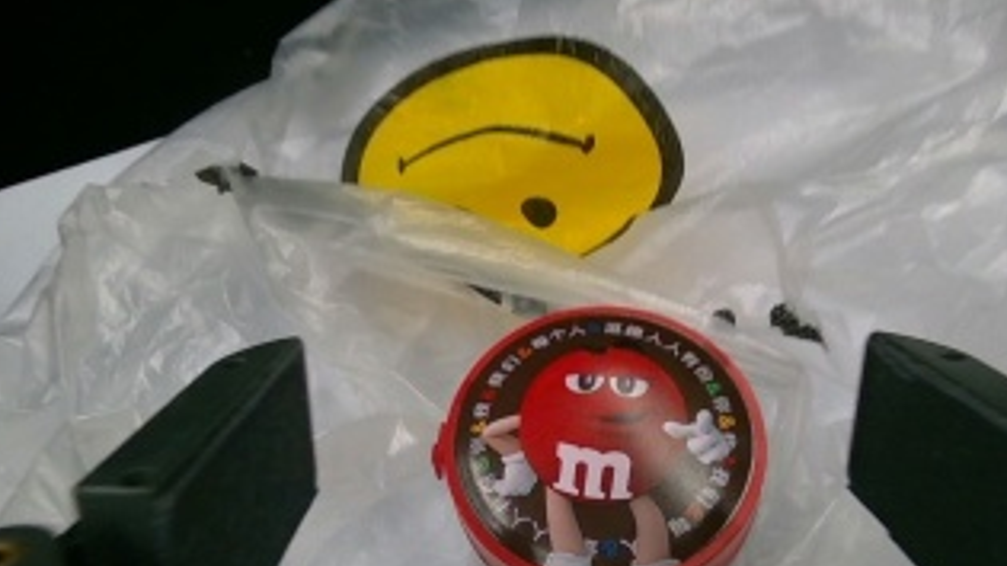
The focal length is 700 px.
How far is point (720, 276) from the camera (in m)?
0.171
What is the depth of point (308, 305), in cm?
19.9
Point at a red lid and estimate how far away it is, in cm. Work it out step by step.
Location: (602, 449)
Endpoints: (462, 384), (744, 533)
Size in pixels = √((744 - 462)² + (533 - 384)²) = 319 px
Real size ≈ 6.3 cm
Distance from the camera = focal length × real size / size in pixels = 700 × 6.3 / 319 = 13.8 cm
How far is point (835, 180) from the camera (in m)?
0.156
